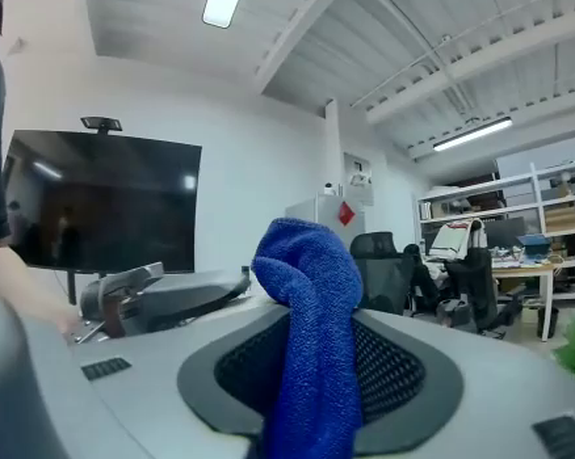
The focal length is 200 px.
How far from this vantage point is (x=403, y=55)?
128.4 cm

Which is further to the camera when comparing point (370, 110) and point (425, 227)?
point (425, 227)

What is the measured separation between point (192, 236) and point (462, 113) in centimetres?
350.2

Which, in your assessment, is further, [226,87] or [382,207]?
[382,207]

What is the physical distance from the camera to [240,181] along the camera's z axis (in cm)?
172.3

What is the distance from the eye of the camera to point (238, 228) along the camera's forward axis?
169.1 cm

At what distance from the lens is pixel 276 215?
1.856 metres

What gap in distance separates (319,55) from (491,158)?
3.349m

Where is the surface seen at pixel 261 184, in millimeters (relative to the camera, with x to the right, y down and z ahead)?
(-241, -412, 1812)

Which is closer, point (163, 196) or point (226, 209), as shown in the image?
point (163, 196)

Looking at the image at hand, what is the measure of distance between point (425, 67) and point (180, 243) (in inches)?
103.40

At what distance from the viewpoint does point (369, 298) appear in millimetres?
1177

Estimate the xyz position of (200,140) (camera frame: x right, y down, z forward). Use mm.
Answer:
(-765, -733, 1575)

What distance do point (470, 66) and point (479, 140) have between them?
198.7 centimetres

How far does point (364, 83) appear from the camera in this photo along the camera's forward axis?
176.8 centimetres

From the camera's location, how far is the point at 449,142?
2030mm

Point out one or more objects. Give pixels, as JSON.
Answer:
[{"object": "blue cloth", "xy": [310, 362]}]

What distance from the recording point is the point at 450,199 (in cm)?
278.5
